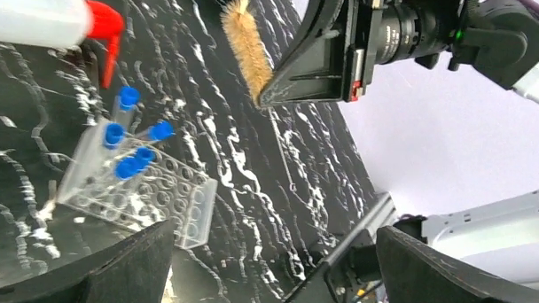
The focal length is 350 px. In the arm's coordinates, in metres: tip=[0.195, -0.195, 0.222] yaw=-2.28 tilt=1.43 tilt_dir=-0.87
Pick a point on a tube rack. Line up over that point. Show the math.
Tube rack: pixel (142, 198)
Going straight down, the gripper lands at: (72, 292)
Offset right in the image ≈ 0.039 m
Offset up in the image ≈ 0.099 m
Image right, in the arm's axes = (cos(yaw), sin(yaw)) = (cos(-2.28), sin(-2.28)) = (-0.651, -0.759)
Image up, in the arm's axes = (-sin(yaw), cos(yaw)) = (0.759, -0.651)
Move = offset right · image right + offset up · image up = 0.039 · (-0.651, -0.759) + 0.099 · (0.759, -0.651) = (0.050, -0.094) m
Target = tip + move = (0.195, -0.195) + (0.050, -0.094) = (0.245, -0.289) m
Distance to move = √(0.050² + (-0.094)²) = 0.106 m
Already lined up (within 0.02 m)? 0.106 ≥ 0.02, so no
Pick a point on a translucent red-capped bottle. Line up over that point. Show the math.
Translucent red-capped bottle: pixel (40, 8)
Going straight down, the gripper lands at: (72, 292)
Offset right in the image ≈ -0.100 m
Offset up in the image ≈ 0.200 m
Image right, in the arm's axes = (cos(yaw), sin(yaw)) = (cos(-2.28), sin(-2.28)) = (-0.651, -0.759)
Image up, in the arm's axes = (-sin(yaw), cos(yaw)) = (0.759, -0.651)
Move = offset right · image right + offset up · image up = -0.100 · (-0.651, -0.759) + 0.200 · (0.759, -0.651) = (0.217, -0.054) m
Target = tip + move = (0.195, -0.195) + (0.217, -0.054) = (0.412, -0.249) m
Distance to move = √(0.217² + (-0.054)²) = 0.224 m
Already lined up (within 0.02 m)? 0.224 ≥ 0.02, so no
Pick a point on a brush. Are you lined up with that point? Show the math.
Brush: pixel (248, 45)
Going straight down, the gripper lands at: (72, 292)
Offset right in the image ≈ 0.024 m
Offset up in the image ≈ 0.183 m
Image right, in the arm's axes = (cos(yaw), sin(yaw)) = (cos(-2.28), sin(-2.28)) = (-0.651, -0.759)
Image up, in the arm's axes = (-sin(yaw), cos(yaw)) = (0.759, -0.651)
Move = offset right · image right + offset up · image up = 0.024 · (-0.651, -0.759) + 0.183 · (0.759, -0.651) = (0.123, -0.137) m
Target = tip + move = (0.195, -0.195) + (0.123, -0.137) = (0.318, -0.332) m
Distance to move = √(0.123² + (-0.137)²) = 0.184 m
Lined up (within 0.02 m)? 0.184 ≥ 0.02, so no
